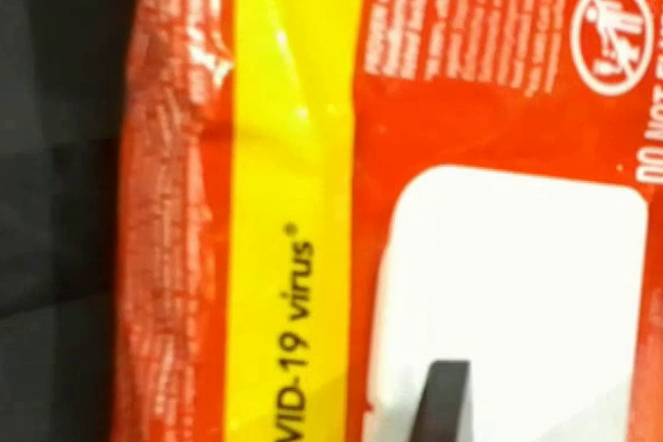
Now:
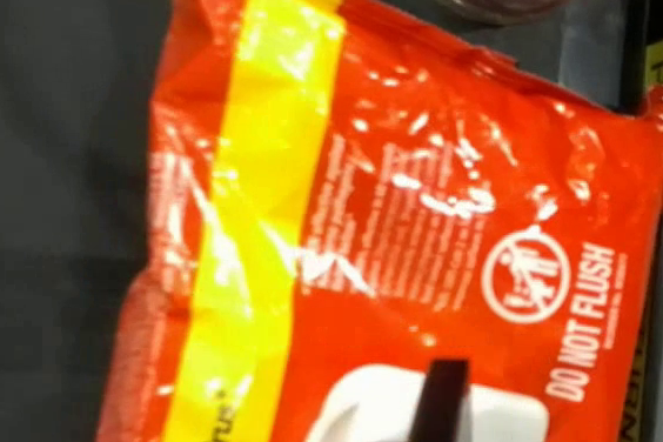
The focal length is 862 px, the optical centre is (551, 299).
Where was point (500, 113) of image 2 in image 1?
out of view
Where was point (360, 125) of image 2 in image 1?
out of view
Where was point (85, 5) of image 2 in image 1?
out of view
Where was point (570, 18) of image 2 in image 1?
out of view
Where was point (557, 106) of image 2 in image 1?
out of view
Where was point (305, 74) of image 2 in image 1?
out of view
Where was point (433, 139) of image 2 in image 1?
out of view
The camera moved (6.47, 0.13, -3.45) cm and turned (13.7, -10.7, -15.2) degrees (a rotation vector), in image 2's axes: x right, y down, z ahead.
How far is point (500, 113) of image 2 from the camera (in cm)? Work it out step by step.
In image 1: out of view, so can't triangulate
Depth by eye ~ 22.1 cm
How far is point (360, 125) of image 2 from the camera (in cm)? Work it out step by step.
In image 1: out of view, so can't triangulate
Depth by eye ~ 20.1 cm
